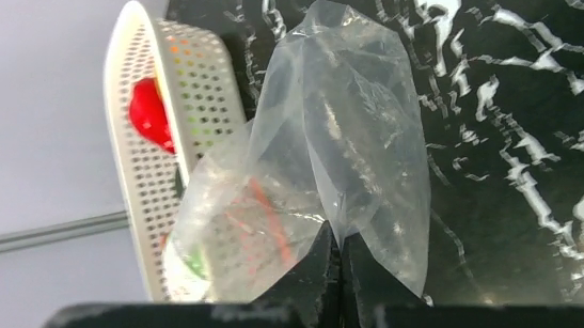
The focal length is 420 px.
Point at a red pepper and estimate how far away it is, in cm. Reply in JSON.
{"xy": [145, 111], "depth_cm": 47.5}
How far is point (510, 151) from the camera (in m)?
0.223
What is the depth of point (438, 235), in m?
0.269
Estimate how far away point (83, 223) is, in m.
0.925
